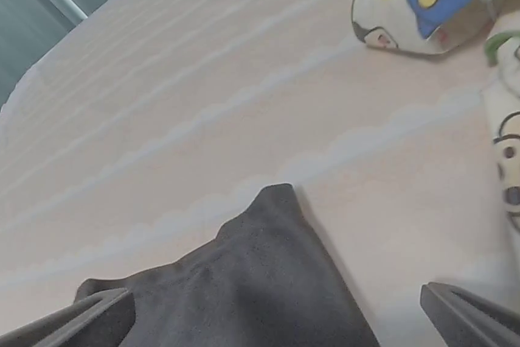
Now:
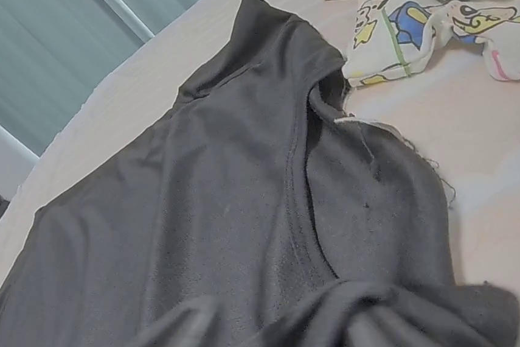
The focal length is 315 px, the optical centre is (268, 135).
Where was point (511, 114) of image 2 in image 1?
out of view
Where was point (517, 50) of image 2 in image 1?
out of view
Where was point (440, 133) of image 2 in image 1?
out of view
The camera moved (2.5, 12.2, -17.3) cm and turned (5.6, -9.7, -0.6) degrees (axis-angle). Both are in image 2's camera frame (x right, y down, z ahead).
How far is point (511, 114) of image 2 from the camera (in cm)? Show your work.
Same point in image 1: out of view, so can't triangulate
Depth ≈ 12.3 cm
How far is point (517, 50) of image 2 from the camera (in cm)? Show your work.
Same point in image 1: out of view, so can't triangulate
Depth ≈ 12.2 cm
